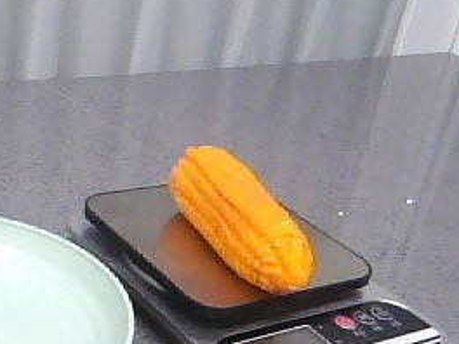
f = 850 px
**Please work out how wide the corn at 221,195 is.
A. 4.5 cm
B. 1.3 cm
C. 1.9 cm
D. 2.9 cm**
A

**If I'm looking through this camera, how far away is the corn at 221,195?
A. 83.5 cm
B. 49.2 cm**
B

